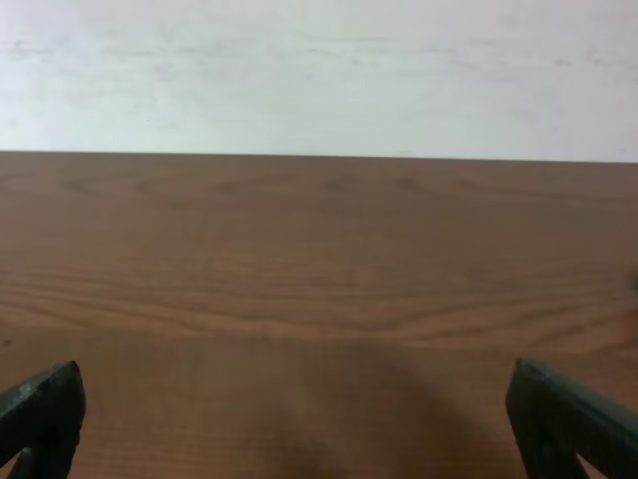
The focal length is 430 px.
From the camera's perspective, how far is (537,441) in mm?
86

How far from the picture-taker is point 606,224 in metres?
0.479

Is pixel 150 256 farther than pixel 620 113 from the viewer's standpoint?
No

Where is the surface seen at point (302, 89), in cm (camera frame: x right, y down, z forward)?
(-2.3, -19.9, 57.3)

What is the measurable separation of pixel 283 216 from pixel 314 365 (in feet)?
0.682

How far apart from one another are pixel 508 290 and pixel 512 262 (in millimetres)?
44

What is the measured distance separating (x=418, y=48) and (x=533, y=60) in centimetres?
14.3

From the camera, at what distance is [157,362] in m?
0.304

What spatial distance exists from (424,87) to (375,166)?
11.9cm

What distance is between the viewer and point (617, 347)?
33.1 cm

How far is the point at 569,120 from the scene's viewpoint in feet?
1.910

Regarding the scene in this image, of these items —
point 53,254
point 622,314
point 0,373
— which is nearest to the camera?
point 0,373

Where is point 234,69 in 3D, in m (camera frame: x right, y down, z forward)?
(-0.112, -0.224, 0.561)

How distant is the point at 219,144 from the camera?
0.618 m

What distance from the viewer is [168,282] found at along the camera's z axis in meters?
0.378

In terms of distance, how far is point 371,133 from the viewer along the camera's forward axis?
601mm

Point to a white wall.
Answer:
(297,67)
